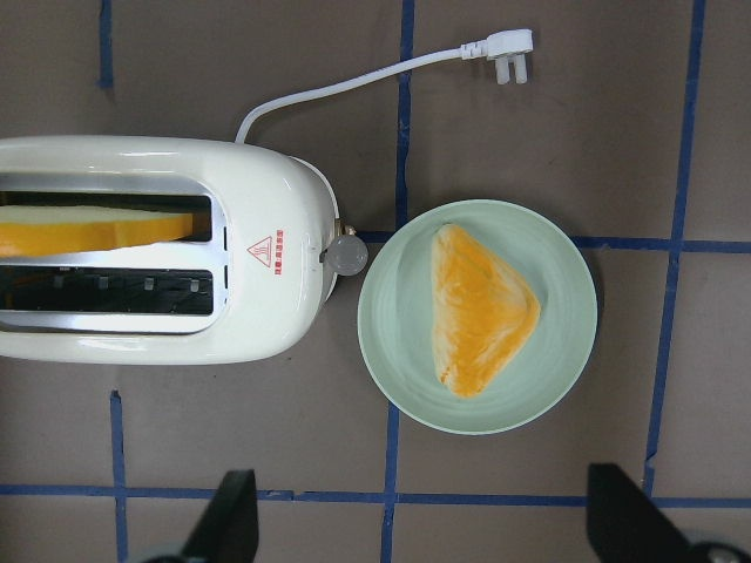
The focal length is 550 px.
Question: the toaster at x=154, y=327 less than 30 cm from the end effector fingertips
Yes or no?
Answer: Yes.

